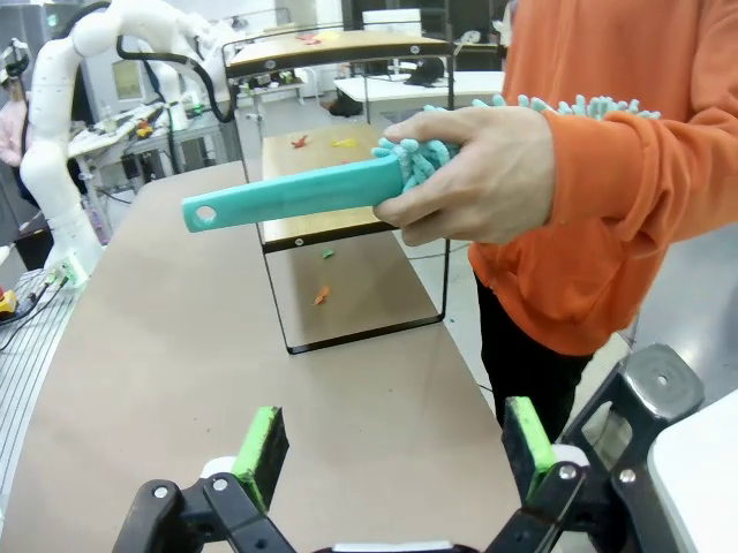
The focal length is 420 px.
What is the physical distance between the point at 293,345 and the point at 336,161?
0.27 m

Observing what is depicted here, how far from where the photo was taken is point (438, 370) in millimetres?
474

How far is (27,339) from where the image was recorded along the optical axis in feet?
2.53

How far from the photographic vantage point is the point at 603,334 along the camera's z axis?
1.970 ft

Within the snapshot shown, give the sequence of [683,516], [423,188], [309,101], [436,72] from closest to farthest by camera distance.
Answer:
[423,188] < [683,516] < [436,72] < [309,101]

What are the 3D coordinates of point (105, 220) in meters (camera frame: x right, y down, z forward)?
(-1.698, -0.428, 2.310)

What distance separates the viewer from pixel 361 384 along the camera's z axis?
467 millimetres

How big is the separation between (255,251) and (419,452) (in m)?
0.47

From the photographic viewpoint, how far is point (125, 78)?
8.799ft

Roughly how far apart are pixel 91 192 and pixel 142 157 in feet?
1.30

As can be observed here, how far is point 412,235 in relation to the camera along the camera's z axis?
0.28 meters

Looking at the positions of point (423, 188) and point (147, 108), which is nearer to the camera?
point (423, 188)

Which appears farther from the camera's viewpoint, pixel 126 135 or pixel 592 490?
pixel 126 135

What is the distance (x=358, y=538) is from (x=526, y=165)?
1.087 ft

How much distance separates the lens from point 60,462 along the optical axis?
1.247 ft

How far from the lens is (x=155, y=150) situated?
2.57 metres

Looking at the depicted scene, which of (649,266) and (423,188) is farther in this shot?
(649,266)

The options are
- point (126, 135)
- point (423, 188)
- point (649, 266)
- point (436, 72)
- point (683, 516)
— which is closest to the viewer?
point (423, 188)

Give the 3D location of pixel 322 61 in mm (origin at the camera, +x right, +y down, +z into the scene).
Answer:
(-39, -194, 322)

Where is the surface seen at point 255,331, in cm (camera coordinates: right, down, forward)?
(-15.3, 6.1, 55.4)

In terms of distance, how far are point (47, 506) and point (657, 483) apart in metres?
0.68

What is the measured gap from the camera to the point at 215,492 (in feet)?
0.29

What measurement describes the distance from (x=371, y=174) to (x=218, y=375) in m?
0.35
